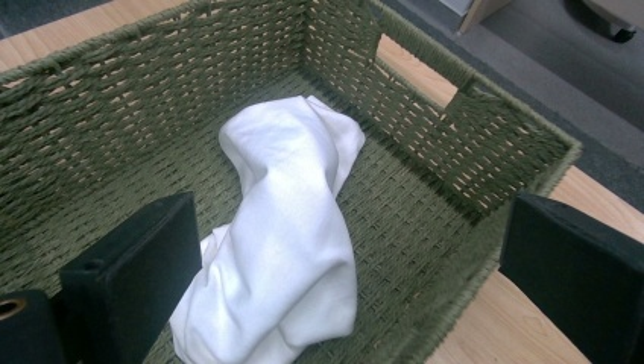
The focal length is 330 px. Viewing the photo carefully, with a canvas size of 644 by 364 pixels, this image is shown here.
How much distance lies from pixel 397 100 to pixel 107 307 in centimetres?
28.4

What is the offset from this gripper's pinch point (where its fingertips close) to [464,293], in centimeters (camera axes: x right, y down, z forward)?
(5.7, 4.5, 3.9)

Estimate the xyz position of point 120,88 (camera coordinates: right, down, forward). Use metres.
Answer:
(-0.142, -0.066, 0.232)

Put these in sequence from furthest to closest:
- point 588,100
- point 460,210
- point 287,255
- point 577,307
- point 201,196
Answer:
1. point 588,100
2. point 460,210
3. point 201,196
4. point 287,255
5. point 577,307

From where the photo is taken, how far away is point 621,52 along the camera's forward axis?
1.484 m

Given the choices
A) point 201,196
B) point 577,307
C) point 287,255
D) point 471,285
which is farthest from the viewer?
point 201,196

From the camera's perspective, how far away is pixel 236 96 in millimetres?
331

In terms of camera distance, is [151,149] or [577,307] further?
[151,149]

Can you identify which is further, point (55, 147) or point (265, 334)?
point (55, 147)

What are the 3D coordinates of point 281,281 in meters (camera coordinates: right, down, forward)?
(-0.023, 0.059, 0.193)

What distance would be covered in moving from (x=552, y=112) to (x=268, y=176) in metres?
1.413

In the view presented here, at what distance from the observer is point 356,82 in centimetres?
32.6

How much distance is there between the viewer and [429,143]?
303mm

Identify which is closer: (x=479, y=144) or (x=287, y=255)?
(x=287, y=255)

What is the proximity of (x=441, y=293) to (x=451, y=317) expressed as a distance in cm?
4.8

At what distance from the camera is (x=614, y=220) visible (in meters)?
0.327

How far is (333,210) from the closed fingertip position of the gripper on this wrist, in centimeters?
9.7

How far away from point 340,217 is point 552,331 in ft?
0.687

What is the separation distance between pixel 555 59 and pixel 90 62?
5.665ft

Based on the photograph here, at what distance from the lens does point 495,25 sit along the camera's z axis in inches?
58.26

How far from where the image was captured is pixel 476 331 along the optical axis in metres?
0.261

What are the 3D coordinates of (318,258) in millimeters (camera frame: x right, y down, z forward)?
(-2, 46, 197)

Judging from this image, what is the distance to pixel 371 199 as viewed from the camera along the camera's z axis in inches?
11.82

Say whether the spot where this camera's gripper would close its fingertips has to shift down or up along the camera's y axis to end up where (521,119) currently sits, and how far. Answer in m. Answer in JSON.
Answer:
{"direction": "up", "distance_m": 0.050}

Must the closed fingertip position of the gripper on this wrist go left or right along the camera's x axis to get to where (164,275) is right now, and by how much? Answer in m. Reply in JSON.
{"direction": "left", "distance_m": 0.044}

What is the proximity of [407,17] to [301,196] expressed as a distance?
1.483m

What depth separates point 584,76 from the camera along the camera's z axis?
1.377 meters
